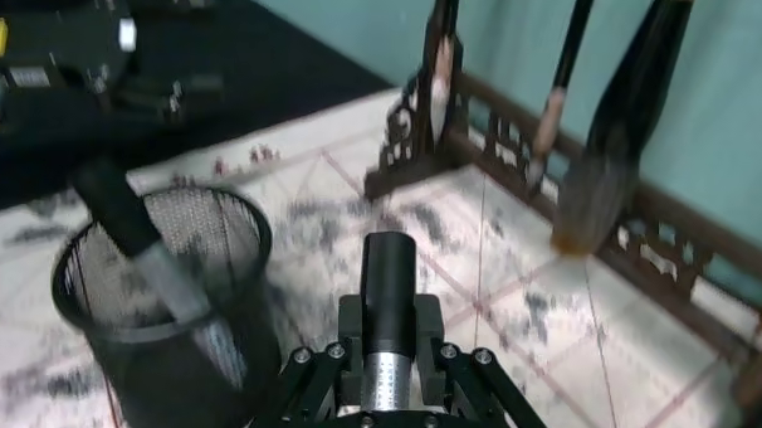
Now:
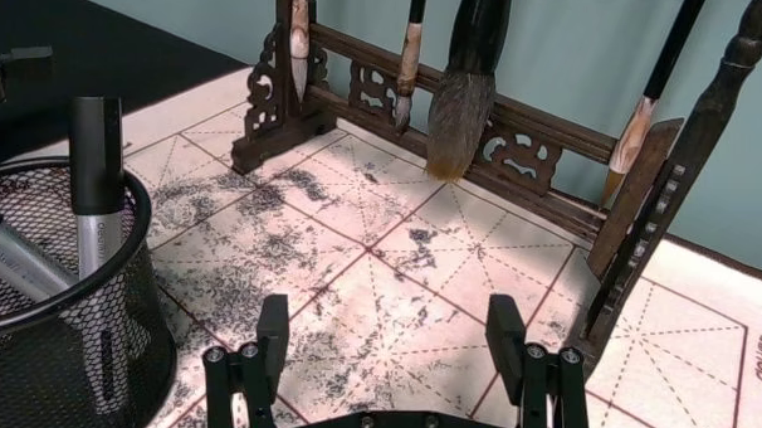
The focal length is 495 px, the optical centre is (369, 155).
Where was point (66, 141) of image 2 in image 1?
[228, 145]
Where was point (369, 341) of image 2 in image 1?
hidden
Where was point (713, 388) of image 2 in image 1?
out of view
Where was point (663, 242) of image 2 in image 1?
out of view
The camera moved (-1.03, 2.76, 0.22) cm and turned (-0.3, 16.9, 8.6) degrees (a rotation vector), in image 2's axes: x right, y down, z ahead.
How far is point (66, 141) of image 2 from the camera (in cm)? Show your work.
Match in image 1: (228, 145)
Lens distortion: small
Without the rotation = (228, 145) rotated by (0.3, -16.9, -8.6) degrees = (50, 177)
Parallax in y = 177 - 141 = 36 px
Pixels from centre = 177 - 155 = 22 px
Depth = (focal length × move down - pixels from centre × move ahead) / parallax = (495 × 2.76 - 22 × 0.22) / 36 = (1366.2 - 4.84) / 36 = 1361.36 / 36 = 37.8 cm
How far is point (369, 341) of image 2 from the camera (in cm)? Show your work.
Match in image 1: hidden, so can't triangulate
Estimated depth ≈ 25.5 cm
